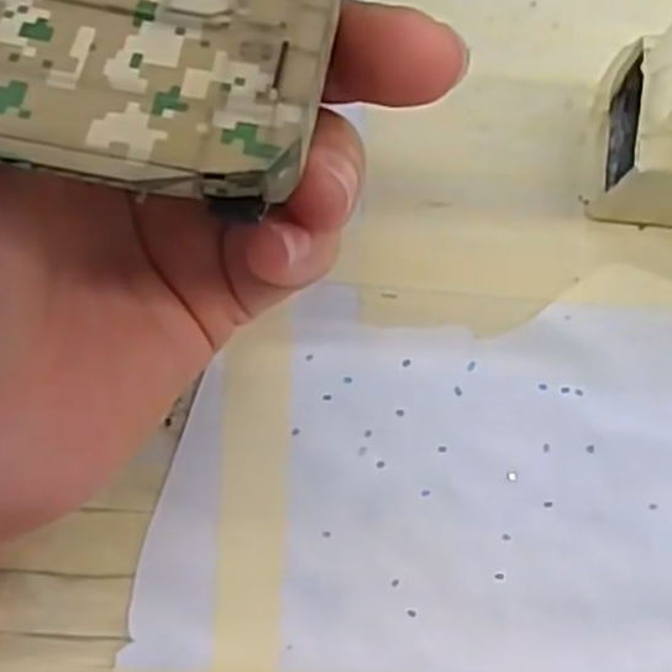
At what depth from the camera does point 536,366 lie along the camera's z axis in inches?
8.20

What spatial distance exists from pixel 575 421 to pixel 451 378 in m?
0.030

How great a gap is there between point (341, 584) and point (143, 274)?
0.267 ft

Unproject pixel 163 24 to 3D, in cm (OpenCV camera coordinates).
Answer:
(-2.1, -3.8, 11.6)

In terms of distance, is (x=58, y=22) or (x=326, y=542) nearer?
(x=58, y=22)

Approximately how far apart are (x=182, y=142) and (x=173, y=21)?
2.0 centimetres

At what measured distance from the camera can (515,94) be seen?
0.221 metres

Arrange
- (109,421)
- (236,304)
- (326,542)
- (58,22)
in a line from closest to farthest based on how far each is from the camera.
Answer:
(58,22), (109,421), (236,304), (326,542)

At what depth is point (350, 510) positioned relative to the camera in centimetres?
20.2

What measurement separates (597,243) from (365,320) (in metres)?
0.058

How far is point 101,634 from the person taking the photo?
7.68 inches

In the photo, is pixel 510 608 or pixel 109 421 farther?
pixel 510 608

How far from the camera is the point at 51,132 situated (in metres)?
0.105

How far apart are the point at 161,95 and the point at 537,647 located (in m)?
0.146

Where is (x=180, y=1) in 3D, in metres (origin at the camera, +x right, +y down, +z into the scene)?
(-0.019, -0.041, 0.118)

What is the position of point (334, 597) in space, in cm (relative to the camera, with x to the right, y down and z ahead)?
(-0.1, 5.9, 19.8)

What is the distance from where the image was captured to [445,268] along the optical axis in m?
0.213

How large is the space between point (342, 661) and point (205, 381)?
70 mm

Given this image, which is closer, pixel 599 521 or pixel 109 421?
pixel 109 421

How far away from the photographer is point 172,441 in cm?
20.6

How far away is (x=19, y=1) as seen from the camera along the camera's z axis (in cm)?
11.5

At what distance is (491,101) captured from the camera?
0.220m

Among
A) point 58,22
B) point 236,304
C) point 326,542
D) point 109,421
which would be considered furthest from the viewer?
point 326,542
